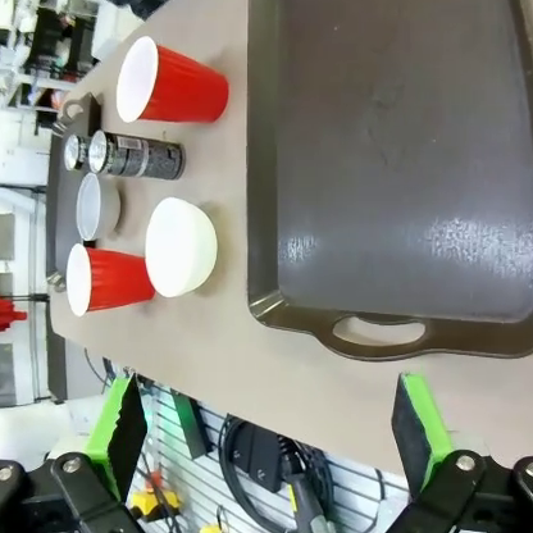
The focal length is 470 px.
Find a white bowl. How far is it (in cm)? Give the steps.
Location: (181, 236)
Endpoints: (181, 200), (181, 295)
Apparent size = 295 - 200 = 95 px
Actual size ≈ 10.5 cm
Distance from the camera = focal length × actual size / apparent size = 470 × 10.5 / 95 = 51.9 cm
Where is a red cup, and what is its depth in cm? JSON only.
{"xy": [163, 85], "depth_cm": 45.6}
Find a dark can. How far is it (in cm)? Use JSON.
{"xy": [118, 155], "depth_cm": 53.3}
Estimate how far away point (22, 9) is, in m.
2.290
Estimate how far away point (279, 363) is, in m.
0.455
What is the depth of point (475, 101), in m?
0.295
